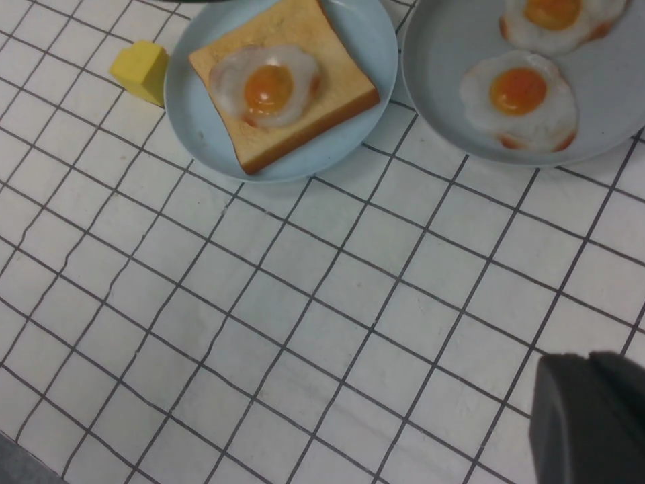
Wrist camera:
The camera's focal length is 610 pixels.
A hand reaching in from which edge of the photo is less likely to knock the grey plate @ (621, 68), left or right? left
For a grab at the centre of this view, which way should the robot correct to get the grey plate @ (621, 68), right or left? right
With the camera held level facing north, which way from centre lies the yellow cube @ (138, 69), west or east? west
